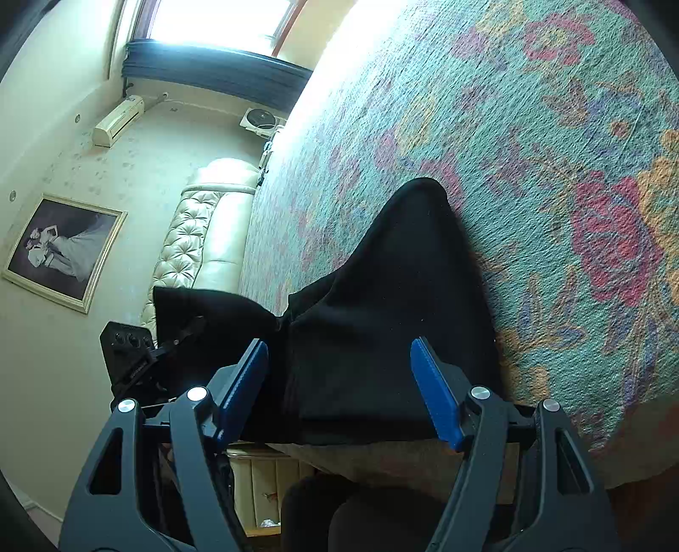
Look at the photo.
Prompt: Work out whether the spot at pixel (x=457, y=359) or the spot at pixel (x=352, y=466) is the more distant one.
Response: That would be the spot at pixel (x=352, y=466).

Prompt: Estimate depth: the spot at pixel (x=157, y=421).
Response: Depth: 6.1 centimetres.

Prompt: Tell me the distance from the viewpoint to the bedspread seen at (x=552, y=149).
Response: The depth is 11.2 centimetres.

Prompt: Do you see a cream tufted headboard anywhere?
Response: Yes

